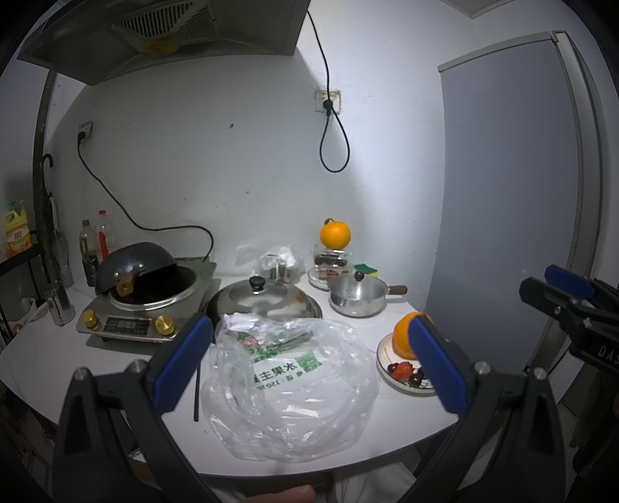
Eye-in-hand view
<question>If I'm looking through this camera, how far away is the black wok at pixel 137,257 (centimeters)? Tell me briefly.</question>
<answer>Looks like 52.7cm.</answer>
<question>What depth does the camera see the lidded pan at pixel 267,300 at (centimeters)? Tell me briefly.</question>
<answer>The depth is 55.7cm.</answer>
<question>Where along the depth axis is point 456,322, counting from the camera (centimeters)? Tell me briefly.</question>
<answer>Point 456,322 sits about 63.3cm away.</answer>
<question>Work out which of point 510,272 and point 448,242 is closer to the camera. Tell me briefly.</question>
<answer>Point 510,272, by the look of it.</answer>
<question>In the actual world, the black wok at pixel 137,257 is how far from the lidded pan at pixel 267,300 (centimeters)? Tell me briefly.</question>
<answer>Looks like 38.5cm.</answer>
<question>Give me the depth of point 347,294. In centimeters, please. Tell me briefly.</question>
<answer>63.2cm or so.</answer>
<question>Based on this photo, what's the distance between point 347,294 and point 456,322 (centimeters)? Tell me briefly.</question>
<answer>Around 38.6cm.</answer>
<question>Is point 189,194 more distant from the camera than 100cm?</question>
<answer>no</answer>
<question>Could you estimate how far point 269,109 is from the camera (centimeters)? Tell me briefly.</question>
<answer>Somewhere near 70.0cm.</answer>
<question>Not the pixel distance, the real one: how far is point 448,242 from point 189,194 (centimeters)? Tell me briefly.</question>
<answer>approx 88.1cm</answer>
